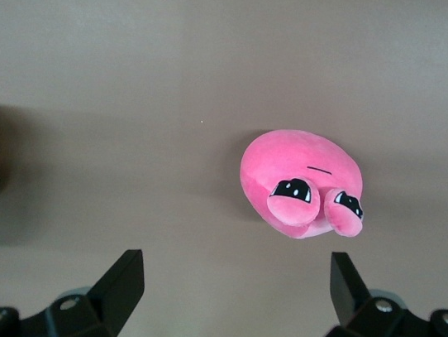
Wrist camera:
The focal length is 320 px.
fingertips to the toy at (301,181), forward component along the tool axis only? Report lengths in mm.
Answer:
Still 226 millimetres.
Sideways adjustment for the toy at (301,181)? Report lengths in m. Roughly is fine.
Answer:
Around 0.06 metres to the right.
